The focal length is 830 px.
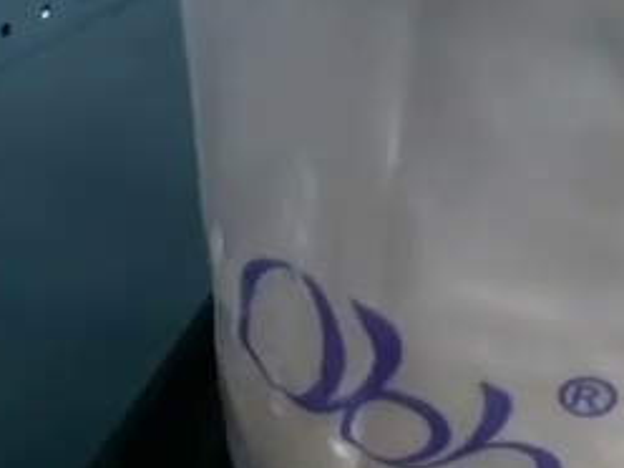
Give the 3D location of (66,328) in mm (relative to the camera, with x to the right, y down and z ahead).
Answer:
(-74, 30, 265)

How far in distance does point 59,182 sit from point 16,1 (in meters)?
0.107

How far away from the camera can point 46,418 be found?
0.239m

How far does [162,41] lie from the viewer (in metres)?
0.413

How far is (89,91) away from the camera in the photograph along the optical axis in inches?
14.66

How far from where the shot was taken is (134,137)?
35.0 cm

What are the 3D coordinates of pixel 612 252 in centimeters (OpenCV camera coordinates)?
(1.9, 0.1, 4.9)

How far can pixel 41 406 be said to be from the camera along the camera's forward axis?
9.51 inches

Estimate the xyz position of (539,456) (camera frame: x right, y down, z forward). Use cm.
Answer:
(1.7, 1.7, 5.7)

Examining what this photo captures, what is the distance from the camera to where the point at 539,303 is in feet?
0.169

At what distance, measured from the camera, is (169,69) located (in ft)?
1.294

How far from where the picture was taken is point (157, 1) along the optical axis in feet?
1.460

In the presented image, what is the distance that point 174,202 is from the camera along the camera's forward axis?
0.319 metres
